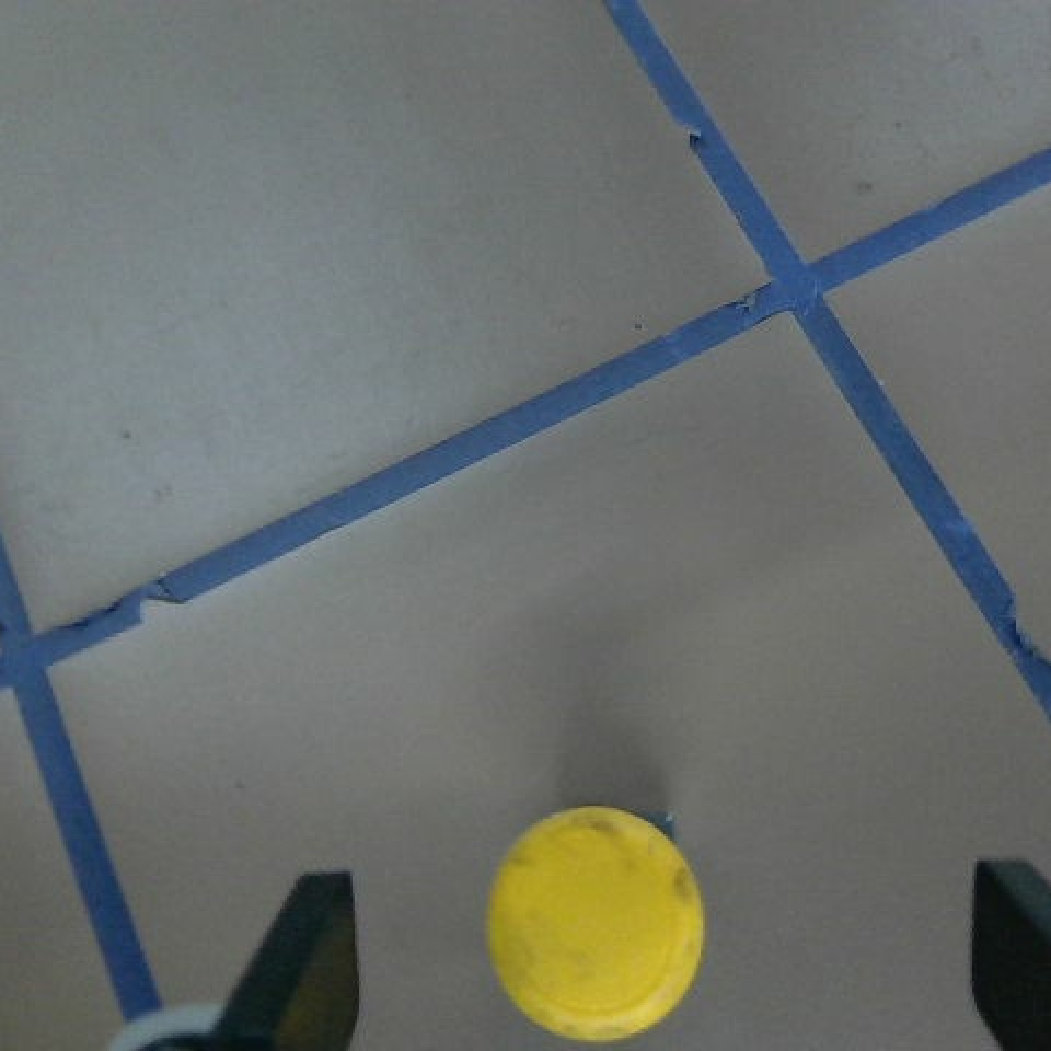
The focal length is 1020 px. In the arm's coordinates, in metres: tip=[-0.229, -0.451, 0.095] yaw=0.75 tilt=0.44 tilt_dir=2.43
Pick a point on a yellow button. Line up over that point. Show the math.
Yellow button: at (594, 925)
Where the gripper would land: (657, 893)
Error right in the picture ≈ -0.012 m
Error up in the picture ≈ -0.005 m
Picture right, in the arm's axes = (cos(yaw), sin(yaw)) = (cos(0.75), sin(0.75)) = (0.732, 0.682)
Picture up, in the arm's axes = (-sin(yaw), cos(yaw)) = (-0.682, 0.732)
Move = error right · picture right + error up · picture up = -0.012 · (0.732, 0.682) + (-0.005) · (-0.682, 0.732) = (-0.005, -0.012) m
Goal = tip + move = (-0.229, -0.451) + (-0.005, -0.012) = (-0.234, -0.463) m
Distance to move = √((-0.005)² + (-0.012)²) = 0.013 m
Lined up before the move (within 0.02 m)? 0.013 < 0.02, so yes
